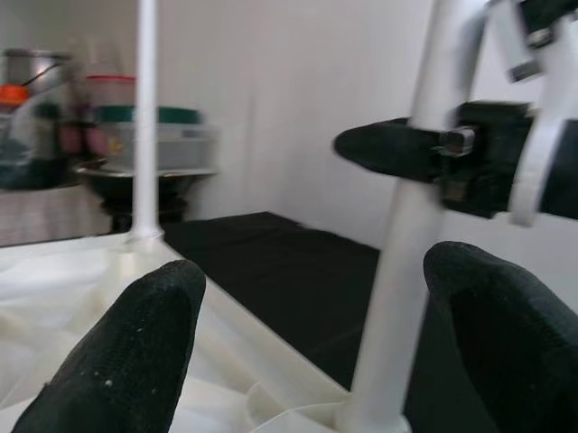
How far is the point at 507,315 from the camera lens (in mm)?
70

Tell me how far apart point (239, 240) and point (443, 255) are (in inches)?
28.92

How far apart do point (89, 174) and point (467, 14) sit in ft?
3.10

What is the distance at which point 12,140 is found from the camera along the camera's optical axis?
0.98m

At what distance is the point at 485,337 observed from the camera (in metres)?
0.07

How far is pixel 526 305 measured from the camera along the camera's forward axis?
2.65 inches

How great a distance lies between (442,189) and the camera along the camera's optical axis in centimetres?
21.7

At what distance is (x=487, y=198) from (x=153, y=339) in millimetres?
183

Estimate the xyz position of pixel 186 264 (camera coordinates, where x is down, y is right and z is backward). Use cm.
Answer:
(1.3, -2.7, -9.4)

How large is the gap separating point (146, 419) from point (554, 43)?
219mm

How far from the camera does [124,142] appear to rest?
0.94 metres

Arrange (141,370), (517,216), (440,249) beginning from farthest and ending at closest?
(517,216) > (440,249) > (141,370)

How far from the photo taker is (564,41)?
0.17m

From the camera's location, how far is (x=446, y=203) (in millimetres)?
218

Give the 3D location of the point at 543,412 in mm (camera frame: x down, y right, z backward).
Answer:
(33, 42, -61)

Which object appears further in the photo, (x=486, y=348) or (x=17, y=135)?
(x=17, y=135)

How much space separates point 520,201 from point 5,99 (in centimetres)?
123.5

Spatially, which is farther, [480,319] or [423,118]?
[423,118]

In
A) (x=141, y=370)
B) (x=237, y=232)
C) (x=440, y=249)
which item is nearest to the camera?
(x=141, y=370)

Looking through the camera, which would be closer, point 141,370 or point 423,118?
point 141,370

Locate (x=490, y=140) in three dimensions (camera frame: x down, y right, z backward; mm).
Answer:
(-39, 103, -192)

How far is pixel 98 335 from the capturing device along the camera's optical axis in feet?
0.21

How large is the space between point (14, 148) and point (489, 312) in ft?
4.01
